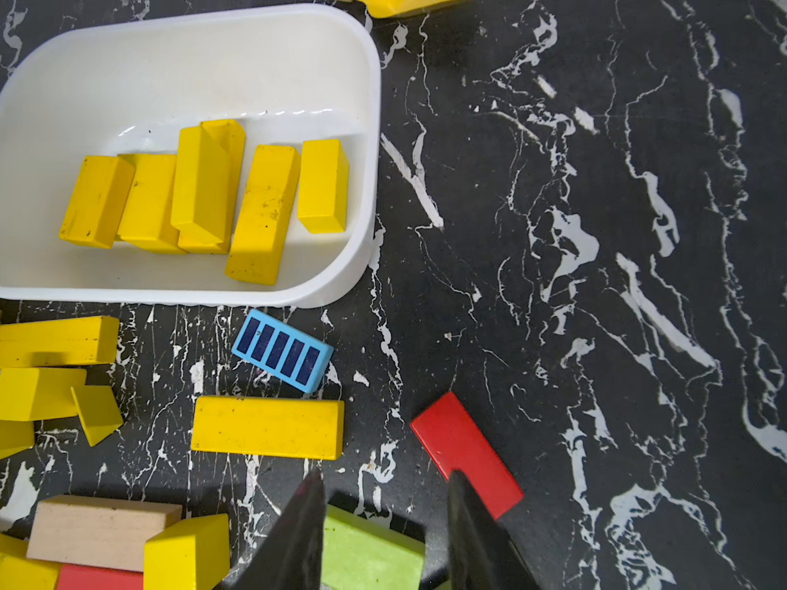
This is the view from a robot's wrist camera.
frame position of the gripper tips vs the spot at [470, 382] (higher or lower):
lower
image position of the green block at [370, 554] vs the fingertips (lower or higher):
lower
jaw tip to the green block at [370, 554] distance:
4 in
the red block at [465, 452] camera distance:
7 in
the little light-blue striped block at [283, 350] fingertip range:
5 in
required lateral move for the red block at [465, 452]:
right
